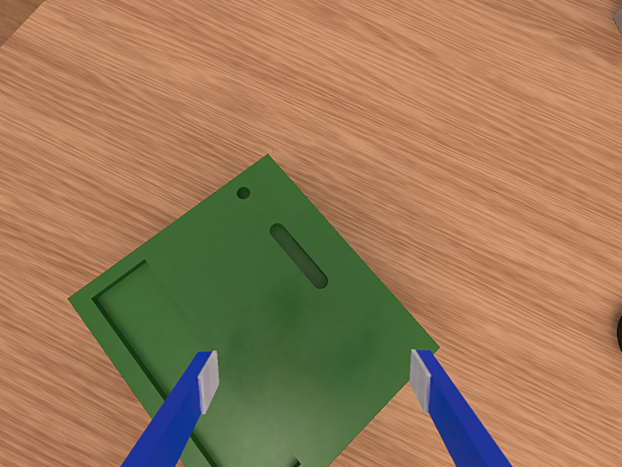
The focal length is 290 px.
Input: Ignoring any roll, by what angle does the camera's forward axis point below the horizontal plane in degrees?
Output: 76
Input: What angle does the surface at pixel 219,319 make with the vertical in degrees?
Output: 90
